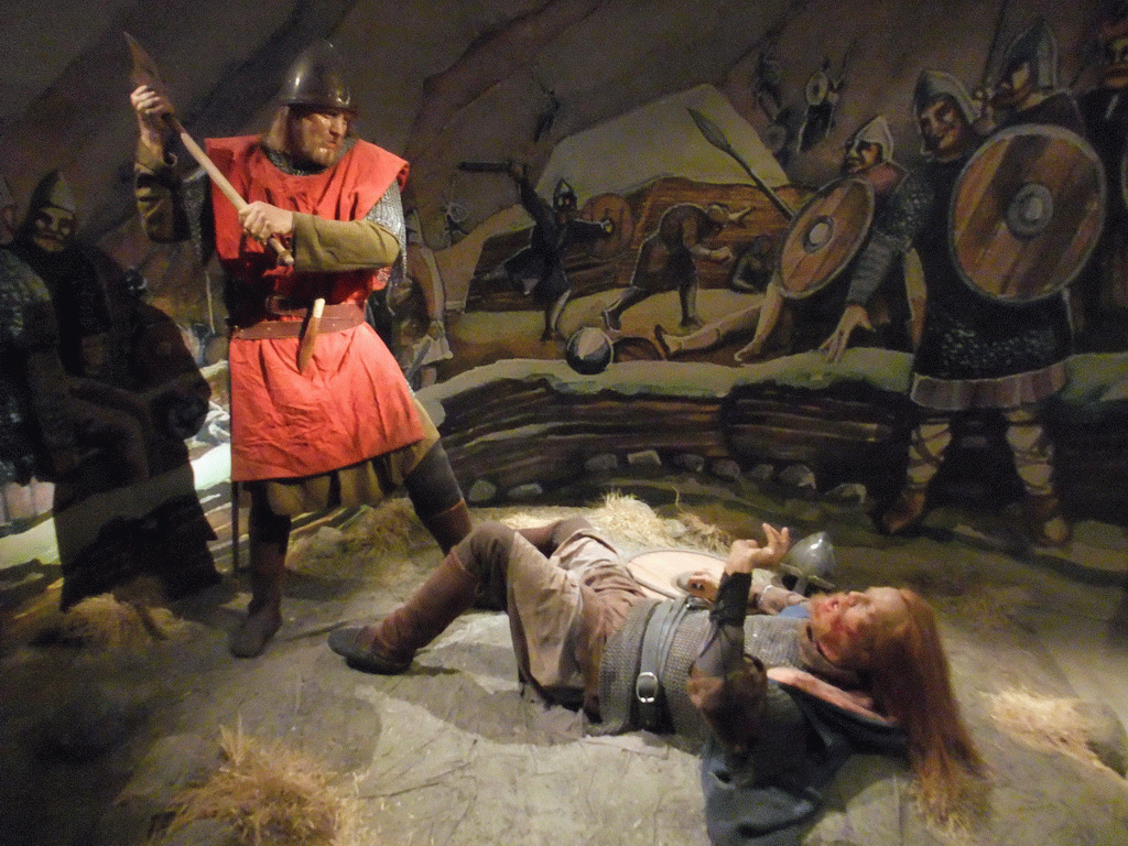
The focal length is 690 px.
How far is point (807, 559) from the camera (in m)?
3.318
